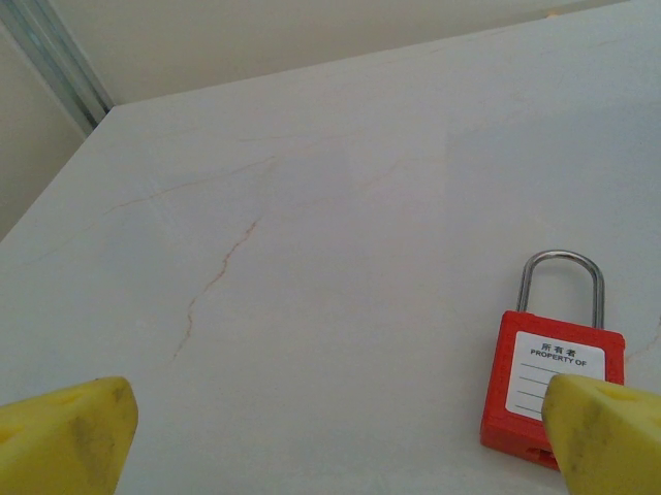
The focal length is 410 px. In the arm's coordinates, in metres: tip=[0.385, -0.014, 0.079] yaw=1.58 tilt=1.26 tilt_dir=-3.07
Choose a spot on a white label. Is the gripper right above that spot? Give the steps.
White label: at (542, 358)
Going straight down, the gripper lands at: (374, 483)
Error right in the picture ≈ 0.062 m
Error up in the picture ≈ 0.029 m
Picture right, in the arm's axes = (cos(yaw), sin(yaw)) = (cos(1.58), sin(1.58)) = (-0.009, 1.000)
Picture up, in the arm's axes = (-sin(yaw), cos(yaw)) = (-1.000, -0.009)
Move = error right × picture right + error up × picture up = 0.062 × (-0.009, 1.000) + 0.029 × (-1.000, -0.009) = (-0.030, 0.062) m
Target = tip + move = (0.385, -0.014) + (-0.030, 0.062) = (0.355, 0.048) m
Length of the move = √((-0.030)² + 0.062²) = 0.069 m
Lined up (within 0.02 m)? 0.069 ≥ 0.02, so no
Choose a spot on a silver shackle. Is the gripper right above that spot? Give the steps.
Silver shackle: at (556, 253)
Going straight down, the gripper lands at: (374, 483)
Error right in the picture ≈ 0.089 m
Error up in the picture ≈ 0.084 m
Picture right, in the arm's axes = (cos(yaw), sin(yaw)) = (cos(1.58), sin(1.58)) = (-0.009, 1.000)
Picture up, in the arm's axes = (-sin(yaw), cos(yaw)) = (-1.000, -0.009)
Move = error right × picture right + error up × picture up = 0.089 × (-0.009, 1.000) + 0.084 × (-1.000, -0.009) = (-0.085, 0.088) m
Target = tip + move = (0.385, -0.014) + (-0.085, 0.088) = (0.300, 0.074) m
Length of the move = √((-0.085)² + 0.088²) = 0.122 m
Lined up (within 0.02 m)? 0.122 ≥ 0.02, so no
